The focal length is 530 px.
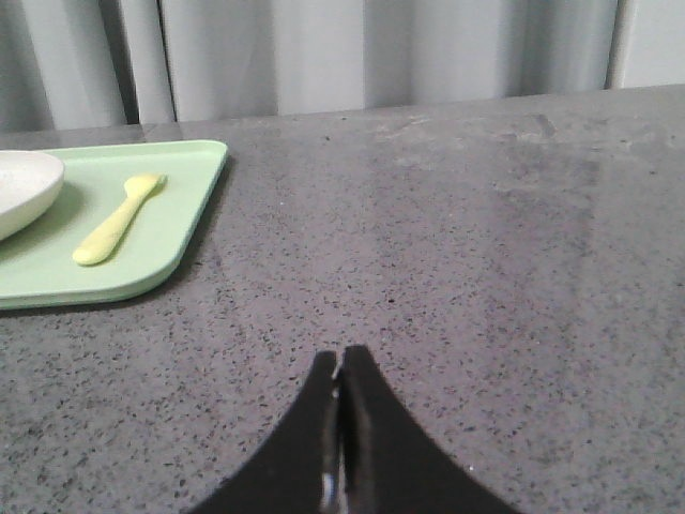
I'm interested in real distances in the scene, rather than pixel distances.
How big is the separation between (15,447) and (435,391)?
16.6 cm

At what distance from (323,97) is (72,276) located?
411mm

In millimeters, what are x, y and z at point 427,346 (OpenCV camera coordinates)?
(41, 47, 243)

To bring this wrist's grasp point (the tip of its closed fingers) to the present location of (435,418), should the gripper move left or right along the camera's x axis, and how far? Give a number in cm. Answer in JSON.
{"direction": "right", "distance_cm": 3.4}

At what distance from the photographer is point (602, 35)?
0.62 m

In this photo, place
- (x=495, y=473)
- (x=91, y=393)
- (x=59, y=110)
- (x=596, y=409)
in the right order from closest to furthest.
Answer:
(x=495, y=473) → (x=596, y=409) → (x=91, y=393) → (x=59, y=110)

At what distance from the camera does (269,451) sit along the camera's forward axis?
75 mm

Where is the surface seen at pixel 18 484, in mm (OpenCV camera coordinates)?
(-115, 86, 190)

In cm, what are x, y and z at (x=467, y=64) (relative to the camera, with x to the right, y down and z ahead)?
(15.3, -21.5, 63.3)

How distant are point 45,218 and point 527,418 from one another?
1.178 ft

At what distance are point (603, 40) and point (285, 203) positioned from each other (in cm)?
46.5

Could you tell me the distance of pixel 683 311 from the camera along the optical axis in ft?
0.84

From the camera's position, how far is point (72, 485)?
0.19m

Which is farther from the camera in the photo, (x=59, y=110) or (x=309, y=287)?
(x=59, y=110)

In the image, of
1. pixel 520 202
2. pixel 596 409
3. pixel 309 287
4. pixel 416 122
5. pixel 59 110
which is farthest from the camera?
pixel 59 110

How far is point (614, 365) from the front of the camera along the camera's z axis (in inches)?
8.85

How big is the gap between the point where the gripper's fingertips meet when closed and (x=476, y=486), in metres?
0.05

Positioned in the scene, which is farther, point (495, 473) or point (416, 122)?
point (416, 122)

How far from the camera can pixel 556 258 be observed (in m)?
0.30

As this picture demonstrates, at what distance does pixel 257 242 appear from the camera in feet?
1.13

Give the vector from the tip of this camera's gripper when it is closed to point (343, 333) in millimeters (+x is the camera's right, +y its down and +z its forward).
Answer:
(-1, 11, 139)

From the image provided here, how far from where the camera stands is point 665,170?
41.0 centimetres

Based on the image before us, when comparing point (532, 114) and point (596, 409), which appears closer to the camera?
point (596, 409)

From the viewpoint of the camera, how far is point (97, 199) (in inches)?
16.71

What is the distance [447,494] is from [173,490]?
151 mm

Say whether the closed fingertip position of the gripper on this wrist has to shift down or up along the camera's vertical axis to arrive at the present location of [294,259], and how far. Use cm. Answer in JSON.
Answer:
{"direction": "up", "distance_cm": 2.3}

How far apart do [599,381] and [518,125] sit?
0.38m
